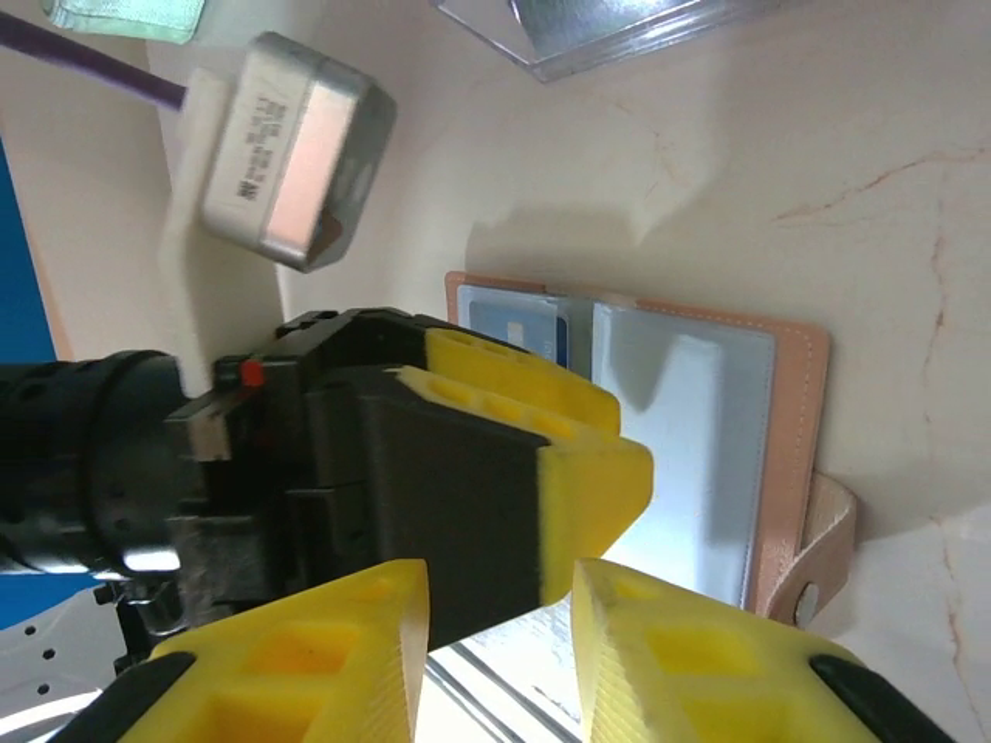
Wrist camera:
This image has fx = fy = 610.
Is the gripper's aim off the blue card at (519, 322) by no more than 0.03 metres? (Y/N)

Y.

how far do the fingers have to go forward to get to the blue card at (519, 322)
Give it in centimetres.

Approx. 14.3 centimetres.

